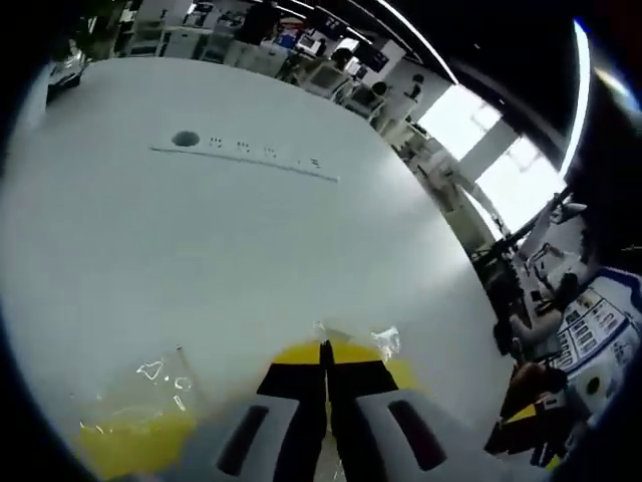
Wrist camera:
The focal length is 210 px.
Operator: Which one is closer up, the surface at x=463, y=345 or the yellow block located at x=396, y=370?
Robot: The yellow block located at x=396, y=370.
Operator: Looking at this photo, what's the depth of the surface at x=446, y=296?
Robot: Around 33.5 centimetres.
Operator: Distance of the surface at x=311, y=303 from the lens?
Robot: Around 19.1 centimetres.
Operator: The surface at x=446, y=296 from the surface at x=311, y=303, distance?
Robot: Around 28.0 centimetres.
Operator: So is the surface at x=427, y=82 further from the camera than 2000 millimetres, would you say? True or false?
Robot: True.
